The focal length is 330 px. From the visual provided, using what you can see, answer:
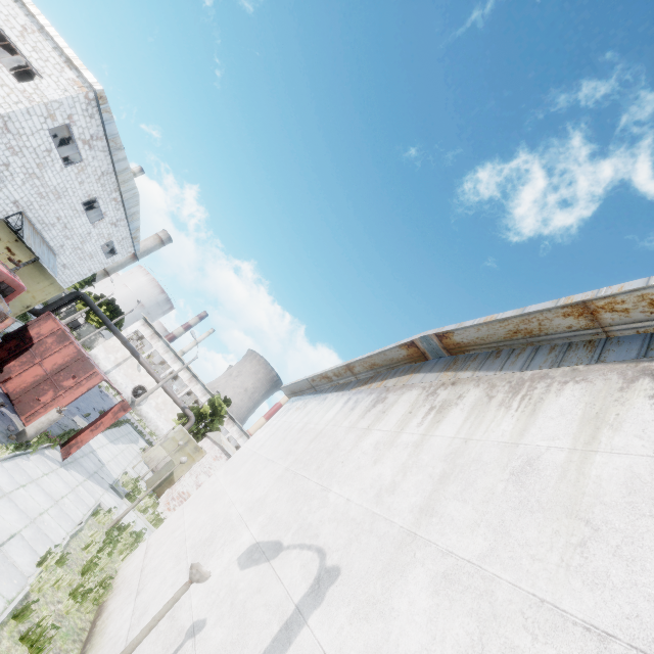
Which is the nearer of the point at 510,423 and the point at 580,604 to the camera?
the point at 580,604

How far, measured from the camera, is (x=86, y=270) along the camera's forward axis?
2917 cm

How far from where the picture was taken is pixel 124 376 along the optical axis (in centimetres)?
4869

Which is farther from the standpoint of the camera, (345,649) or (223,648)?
(223,648)

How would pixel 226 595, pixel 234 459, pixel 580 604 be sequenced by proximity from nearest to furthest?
pixel 580 604, pixel 226 595, pixel 234 459

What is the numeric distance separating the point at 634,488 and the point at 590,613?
997mm

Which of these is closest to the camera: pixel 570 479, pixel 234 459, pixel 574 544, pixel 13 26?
pixel 574 544

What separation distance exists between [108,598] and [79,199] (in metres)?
22.7

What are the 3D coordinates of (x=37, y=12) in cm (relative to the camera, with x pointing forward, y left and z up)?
(1546, 1370, 1486)

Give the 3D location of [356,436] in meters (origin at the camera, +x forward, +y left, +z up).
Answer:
(6.59, -0.59, -2.22)

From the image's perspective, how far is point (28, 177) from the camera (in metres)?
17.5

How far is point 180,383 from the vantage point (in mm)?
65375

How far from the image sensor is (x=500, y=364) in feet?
17.2

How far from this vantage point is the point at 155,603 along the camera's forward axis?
6.45 m

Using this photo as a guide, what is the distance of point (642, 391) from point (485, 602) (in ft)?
8.02

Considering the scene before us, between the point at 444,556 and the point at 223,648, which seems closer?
the point at 444,556

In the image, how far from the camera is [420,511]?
381cm

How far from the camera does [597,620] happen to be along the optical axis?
6.79ft

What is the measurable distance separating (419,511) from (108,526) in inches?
554

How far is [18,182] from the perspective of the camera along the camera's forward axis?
1744cm

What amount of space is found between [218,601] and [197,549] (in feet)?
8.55

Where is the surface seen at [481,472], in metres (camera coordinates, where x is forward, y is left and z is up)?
(3.68, -1.74, -1.64)

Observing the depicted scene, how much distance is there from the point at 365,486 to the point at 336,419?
127 inches
